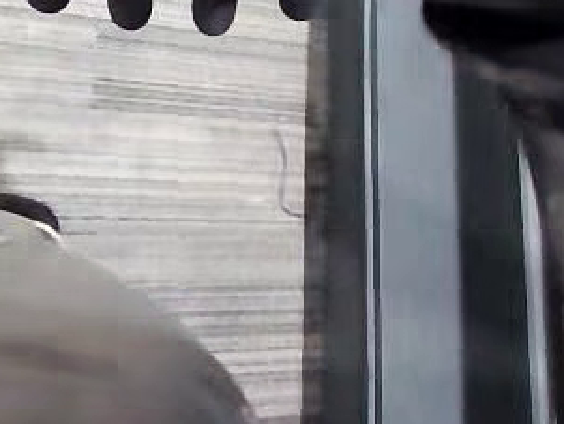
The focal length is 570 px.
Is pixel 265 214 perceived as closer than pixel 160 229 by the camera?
No

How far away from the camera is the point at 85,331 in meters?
0.14

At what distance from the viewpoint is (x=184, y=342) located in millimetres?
173

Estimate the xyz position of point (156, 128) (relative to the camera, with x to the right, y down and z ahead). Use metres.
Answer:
(-0.135, -0.090, 0.597)

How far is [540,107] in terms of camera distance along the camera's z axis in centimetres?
7.9

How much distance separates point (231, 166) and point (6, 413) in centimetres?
54.8

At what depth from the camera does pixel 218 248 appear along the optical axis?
63.0cm

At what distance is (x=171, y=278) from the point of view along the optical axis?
0.61m

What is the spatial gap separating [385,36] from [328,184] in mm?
179

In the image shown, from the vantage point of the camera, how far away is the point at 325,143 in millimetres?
690

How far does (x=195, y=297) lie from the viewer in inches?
24.35

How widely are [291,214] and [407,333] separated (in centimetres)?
17.7

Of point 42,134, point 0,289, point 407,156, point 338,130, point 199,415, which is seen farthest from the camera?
point 338,130

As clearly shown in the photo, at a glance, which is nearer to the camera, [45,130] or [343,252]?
[45,130]

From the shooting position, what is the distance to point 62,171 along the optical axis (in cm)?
55.2

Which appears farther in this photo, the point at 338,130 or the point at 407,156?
the point at 338,130

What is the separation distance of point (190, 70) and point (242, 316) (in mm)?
278

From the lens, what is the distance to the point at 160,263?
23.61 inches

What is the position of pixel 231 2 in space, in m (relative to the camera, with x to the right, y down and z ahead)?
(-0.015, -0.061, 0.162)

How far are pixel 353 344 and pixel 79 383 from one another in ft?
1.66

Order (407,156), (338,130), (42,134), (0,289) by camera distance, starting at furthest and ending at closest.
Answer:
(338,130)
(407,156)
(42,134)
(0,289)

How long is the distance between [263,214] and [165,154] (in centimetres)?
13.3

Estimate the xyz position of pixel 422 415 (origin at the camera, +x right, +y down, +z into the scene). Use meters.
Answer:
(0.128, 0.189, 0.589)
